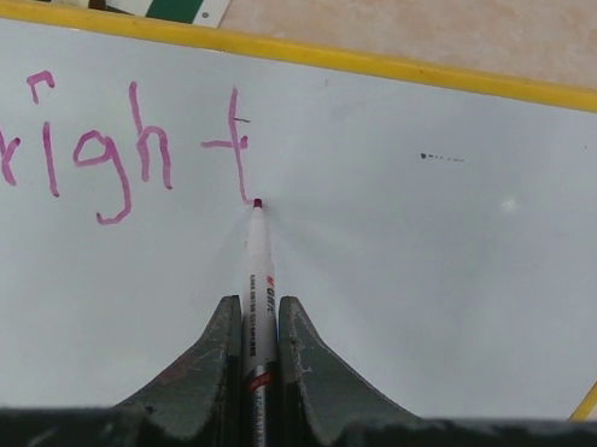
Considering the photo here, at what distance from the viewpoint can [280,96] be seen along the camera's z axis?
0.17 meters

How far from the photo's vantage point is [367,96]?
17.4 cm

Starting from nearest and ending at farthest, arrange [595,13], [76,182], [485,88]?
[485,88]
[76,182]
[595,13]

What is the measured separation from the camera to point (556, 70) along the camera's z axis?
1.370ft

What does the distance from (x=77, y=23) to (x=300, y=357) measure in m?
0.13

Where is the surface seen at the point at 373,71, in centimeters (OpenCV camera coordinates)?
(2.4, -4.9, 17.0)

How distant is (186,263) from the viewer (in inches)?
8.40

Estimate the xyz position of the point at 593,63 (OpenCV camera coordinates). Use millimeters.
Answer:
(234, -127, 421)

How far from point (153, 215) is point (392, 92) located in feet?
0.33

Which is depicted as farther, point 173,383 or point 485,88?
point 485,88

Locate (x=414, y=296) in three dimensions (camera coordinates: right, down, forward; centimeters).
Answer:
(4.7, 3.0, 21.6)

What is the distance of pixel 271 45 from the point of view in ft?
0.55

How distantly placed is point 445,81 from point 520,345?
0.12 metres

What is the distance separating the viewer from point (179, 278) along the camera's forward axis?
0.714ft

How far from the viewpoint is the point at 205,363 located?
90 mm

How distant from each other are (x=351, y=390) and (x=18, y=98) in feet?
0.53

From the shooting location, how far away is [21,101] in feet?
0.59

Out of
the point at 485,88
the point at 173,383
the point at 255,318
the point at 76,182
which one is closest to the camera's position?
the point at 173,383

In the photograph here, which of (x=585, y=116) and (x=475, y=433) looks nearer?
(x=475, y=433)

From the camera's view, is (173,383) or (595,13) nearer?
(173,383)

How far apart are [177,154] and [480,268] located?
0.12 metres

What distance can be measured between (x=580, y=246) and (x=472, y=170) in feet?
0.18

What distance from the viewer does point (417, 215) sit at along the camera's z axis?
0.20 metres
